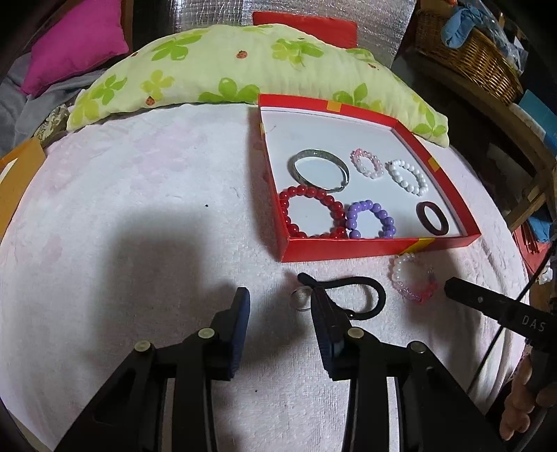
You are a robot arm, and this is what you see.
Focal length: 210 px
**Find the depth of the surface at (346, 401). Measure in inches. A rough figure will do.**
4

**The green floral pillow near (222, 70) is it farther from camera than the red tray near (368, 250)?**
Yep.

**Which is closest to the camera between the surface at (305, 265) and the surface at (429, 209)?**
surface at (305, 265)

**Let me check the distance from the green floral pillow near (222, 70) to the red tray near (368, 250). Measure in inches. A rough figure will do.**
13

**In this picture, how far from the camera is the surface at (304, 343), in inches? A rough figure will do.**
5

